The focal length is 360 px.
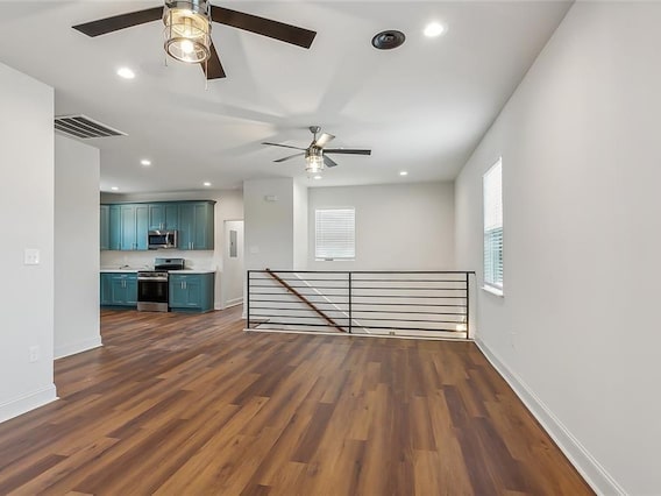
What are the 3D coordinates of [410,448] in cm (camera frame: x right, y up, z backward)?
(51, -129, -231)

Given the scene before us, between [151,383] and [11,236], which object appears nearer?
[11,236]

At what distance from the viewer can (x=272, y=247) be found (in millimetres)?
6928

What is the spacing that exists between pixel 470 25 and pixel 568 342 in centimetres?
212

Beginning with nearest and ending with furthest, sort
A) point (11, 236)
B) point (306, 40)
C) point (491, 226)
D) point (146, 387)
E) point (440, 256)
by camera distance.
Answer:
point (306, 40) → point (11, 236) → point (146, 387) → point (491, 226) → point (440, 256)

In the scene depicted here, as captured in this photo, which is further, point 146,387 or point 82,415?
point 146,387

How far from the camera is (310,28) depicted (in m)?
2.34

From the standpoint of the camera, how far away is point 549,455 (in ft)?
7.38

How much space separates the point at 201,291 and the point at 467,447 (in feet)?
20.7

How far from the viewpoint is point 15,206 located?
2749mm

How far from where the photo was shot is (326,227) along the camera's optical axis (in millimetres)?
8081

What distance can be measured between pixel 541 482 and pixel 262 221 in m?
5.87

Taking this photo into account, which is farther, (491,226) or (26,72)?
(491,226)

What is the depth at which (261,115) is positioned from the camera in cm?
376

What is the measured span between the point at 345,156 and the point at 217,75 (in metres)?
3.12

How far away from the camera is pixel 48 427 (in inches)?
99.1

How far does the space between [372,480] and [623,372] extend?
1.37 meters

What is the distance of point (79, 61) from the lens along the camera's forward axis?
8.73ft

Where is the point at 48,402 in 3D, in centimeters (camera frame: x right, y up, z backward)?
(-242, -132, -295)

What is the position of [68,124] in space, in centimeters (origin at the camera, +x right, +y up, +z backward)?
(-295, 139, -387)

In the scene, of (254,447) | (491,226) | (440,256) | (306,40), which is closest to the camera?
(306,40)

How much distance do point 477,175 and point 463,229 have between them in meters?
1.52

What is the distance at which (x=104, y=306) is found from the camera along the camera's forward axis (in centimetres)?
782
